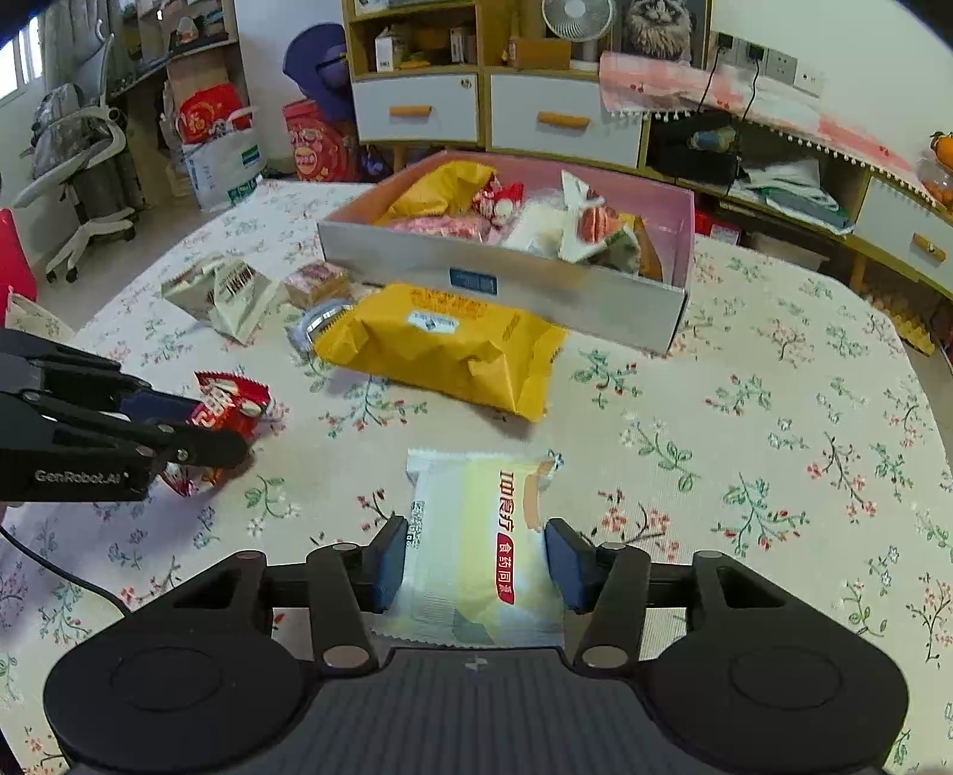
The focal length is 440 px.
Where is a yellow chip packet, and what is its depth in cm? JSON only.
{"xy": [464, 348], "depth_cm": 19.4}
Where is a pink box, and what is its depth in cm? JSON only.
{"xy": [610, 305], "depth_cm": 23.6}
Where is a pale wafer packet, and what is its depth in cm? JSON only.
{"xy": [477, 585], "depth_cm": 12.5}
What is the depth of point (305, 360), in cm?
25.5
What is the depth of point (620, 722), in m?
0.042
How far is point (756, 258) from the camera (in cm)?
33.8
